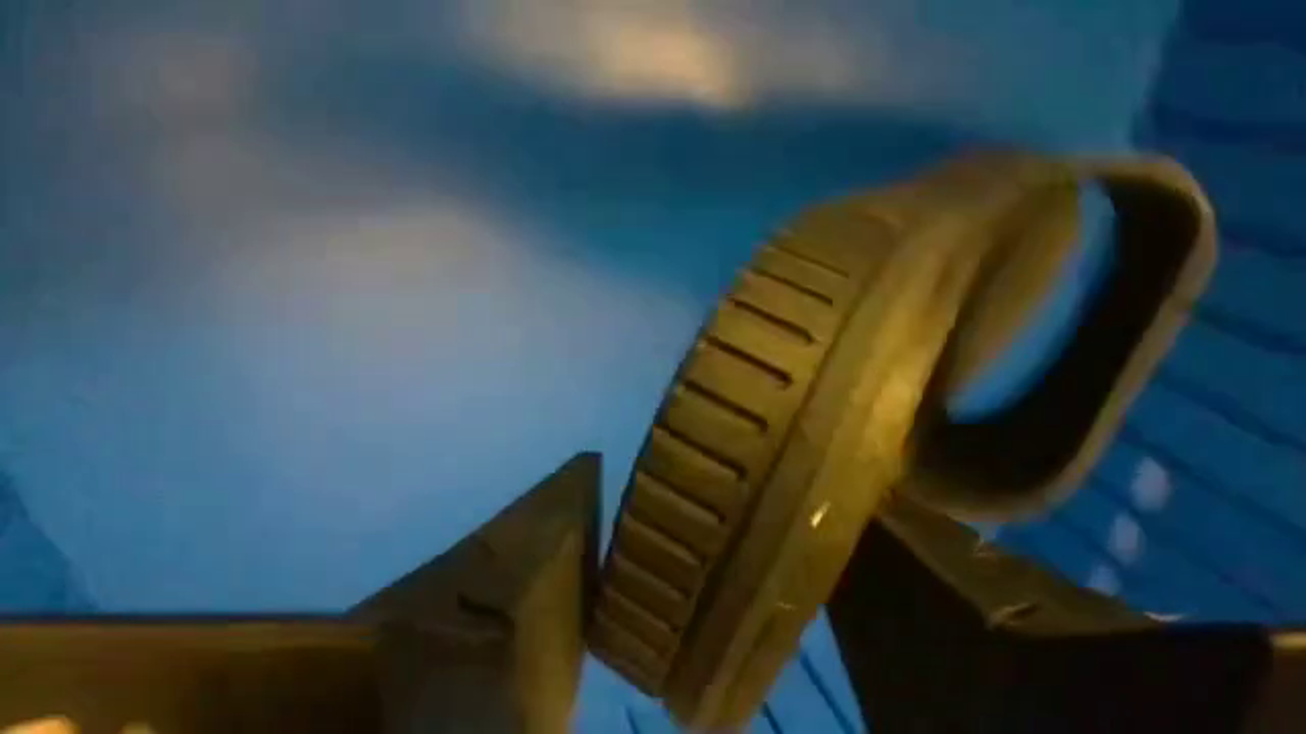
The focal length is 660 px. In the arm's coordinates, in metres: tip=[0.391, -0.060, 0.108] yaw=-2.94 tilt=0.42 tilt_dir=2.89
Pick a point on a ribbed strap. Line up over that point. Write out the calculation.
Ribbed strap: pixel (786, 469)
Where the gripper would land: (550, 257)
Gap right in the picture: about -0.006 m (measured parallel to the ground, though from here the point appears right of the landing spot)
Gap up in the picture: about 0.026 m (measured parallel to the ground, though from here the point appears below the landing spot)
Picture right, in the arm's axes = (cos(yaw), sin(yaw)) = (cos(-2.94), sin(-2.94)) = (-0.980, -0.200)
Picture up, in the arm's axes = (-sin(yaw), cos(yaw)) = (0.200, -0.980)
Move = gap right * picture right + gap up * picture up = -0.006 * (-0.980, -0.200) + 0.026 * (0.200, -0.980) = (0.011, -0.024) m
New position = tip + move = (0.391, -0.060) + (0.011, -0.024) = (0.402, -0.084) m
Length of the move = sqrt(0.011^2 + (-0.024)^2) = 0.026 m
Lined up to begin with (within 0.02 m)? 0.026 >= 0.02, so no
